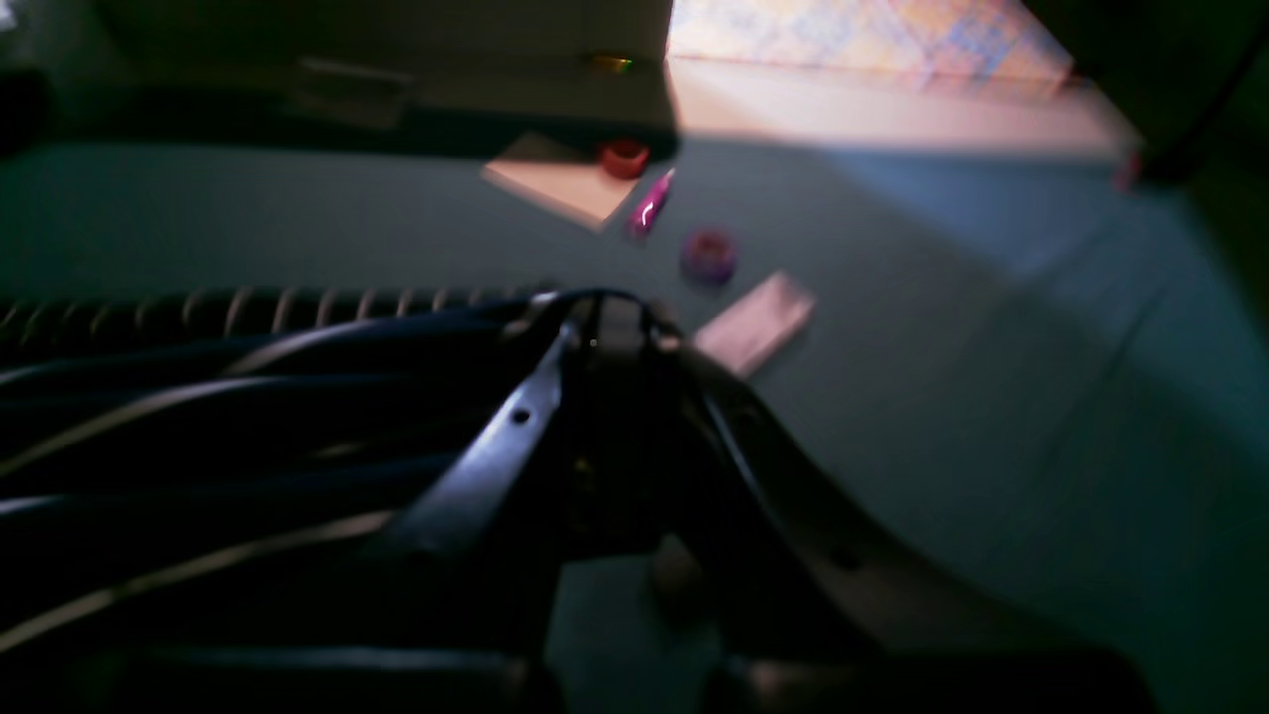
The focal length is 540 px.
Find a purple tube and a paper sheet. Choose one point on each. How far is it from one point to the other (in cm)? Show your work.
Purple tube: pixel (640, 219), depth ≈ 49.9 cm
Paper sheet: pixel (557, 177), depth ≈ 52.1 cm
Gap in the image plane ≈ 9.2 cm
Depth gap = 52.1 - 49.9 = 2.2 cm
Distance = sqrt(gap in the image plane^2 + depth gap^2) = sqrt(9.2^2 + 2.2^2) = 9.5 cm
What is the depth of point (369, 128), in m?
0.521
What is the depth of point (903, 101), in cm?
69.4
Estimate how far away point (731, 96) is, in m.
0.642
